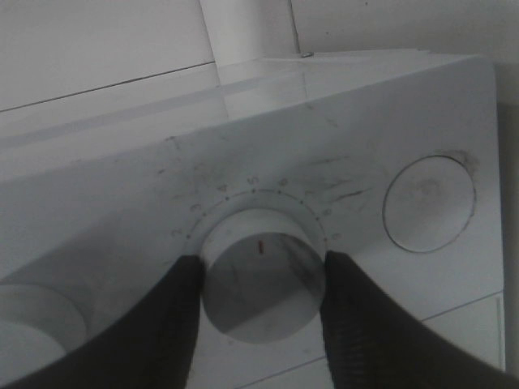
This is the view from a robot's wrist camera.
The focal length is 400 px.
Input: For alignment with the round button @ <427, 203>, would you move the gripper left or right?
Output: right
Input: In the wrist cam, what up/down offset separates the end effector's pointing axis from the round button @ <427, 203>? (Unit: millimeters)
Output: up 13
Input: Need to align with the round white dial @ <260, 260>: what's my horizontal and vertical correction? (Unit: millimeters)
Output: right 0; up 10
